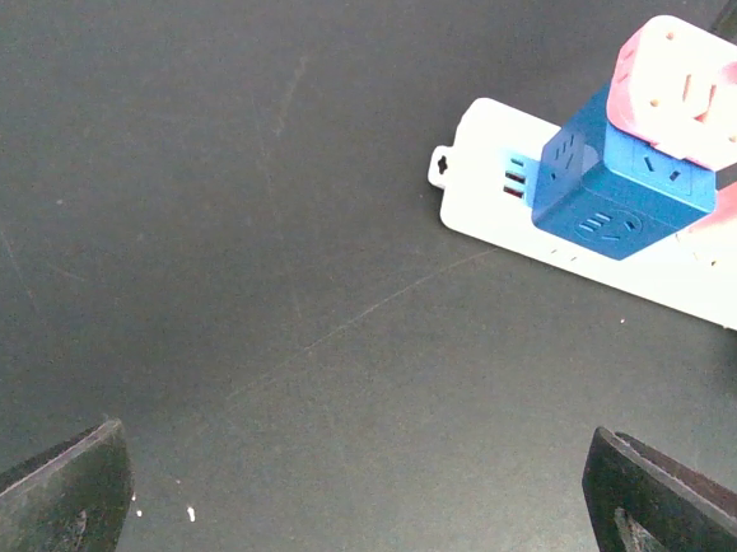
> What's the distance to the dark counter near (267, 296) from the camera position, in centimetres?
Around 24.9 centimetres.
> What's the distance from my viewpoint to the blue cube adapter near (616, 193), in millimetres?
Maybe 231 millimetres.
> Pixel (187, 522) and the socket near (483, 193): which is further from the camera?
Looks like the socket near (483, 193).
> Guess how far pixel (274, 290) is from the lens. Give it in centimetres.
Pixel (274, 290) sits about 25.1 centimetres away.
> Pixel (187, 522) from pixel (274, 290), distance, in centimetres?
11.0 centimetres
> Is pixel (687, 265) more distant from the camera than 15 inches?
No
